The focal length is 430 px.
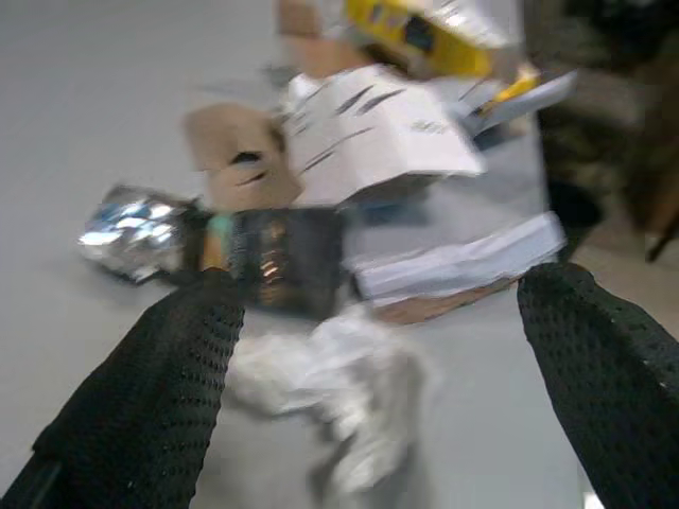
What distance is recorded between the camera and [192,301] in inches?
3.11

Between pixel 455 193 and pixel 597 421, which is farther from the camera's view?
pixel 455 193

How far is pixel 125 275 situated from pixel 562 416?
185 millimetres

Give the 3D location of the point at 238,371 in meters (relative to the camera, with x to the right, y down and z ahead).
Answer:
(-0.041, 0.045, 0.168)

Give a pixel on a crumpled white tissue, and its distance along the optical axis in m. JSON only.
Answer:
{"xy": [341, 376], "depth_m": 0.169}

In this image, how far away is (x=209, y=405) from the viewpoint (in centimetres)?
8.0

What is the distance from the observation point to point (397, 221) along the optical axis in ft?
0.831

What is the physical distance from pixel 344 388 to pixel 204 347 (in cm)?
9.8

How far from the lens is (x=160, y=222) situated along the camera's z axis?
198mm

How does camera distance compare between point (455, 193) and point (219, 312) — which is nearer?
point (219, 312)

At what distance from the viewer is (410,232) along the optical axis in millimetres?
246

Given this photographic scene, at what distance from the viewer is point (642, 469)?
0.061 m

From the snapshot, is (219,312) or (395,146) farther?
(395,146)

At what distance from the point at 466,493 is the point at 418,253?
10.1 cm

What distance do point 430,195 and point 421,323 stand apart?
0.358 feet

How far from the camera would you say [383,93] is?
25.9 cm

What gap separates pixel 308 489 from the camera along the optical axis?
0.137 m

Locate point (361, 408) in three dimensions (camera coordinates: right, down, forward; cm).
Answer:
(0.7, 5.7, 15.9)
